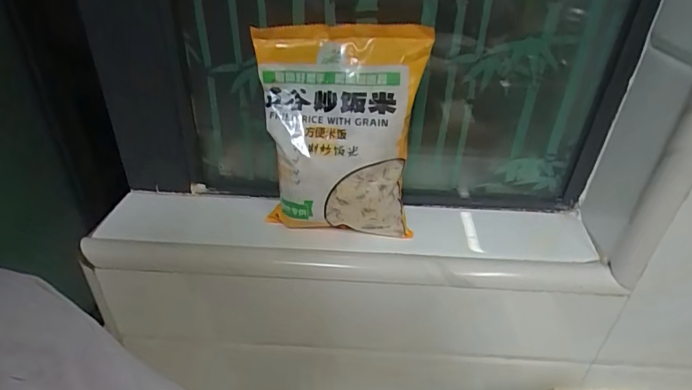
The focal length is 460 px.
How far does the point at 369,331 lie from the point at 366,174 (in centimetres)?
16.4

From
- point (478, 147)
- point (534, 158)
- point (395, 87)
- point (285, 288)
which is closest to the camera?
point (395, 87)

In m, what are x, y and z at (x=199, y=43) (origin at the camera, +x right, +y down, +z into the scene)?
(-0.141, -0.145, 0.436)

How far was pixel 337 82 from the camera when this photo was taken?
0.39 meters

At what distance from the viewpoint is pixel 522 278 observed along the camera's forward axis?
0.41m

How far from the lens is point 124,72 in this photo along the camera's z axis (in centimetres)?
45.3

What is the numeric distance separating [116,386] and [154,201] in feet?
1.04

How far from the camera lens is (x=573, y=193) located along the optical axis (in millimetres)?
483

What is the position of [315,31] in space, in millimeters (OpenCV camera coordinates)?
(-25, -135, 377)

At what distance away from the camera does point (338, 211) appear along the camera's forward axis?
41.3cm

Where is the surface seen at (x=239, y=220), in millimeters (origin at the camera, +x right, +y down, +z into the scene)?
(-108, 26, 461)

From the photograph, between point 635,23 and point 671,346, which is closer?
point 635,23

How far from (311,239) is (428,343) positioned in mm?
160

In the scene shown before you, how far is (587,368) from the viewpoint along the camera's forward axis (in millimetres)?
475

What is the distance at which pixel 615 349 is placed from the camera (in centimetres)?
46.0

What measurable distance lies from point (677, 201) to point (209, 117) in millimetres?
431

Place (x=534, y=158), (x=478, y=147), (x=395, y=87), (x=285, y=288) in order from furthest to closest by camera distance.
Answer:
(x=478, y=147) > (x=534, y=158) > (x=285, y=288) > (x=395, y=87)

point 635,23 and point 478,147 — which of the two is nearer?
point 635,23

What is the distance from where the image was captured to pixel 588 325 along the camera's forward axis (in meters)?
0.44

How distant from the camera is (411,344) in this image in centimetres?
46.1

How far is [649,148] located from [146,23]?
484mm

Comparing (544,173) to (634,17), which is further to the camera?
(544,173)

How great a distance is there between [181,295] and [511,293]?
0.31 metres
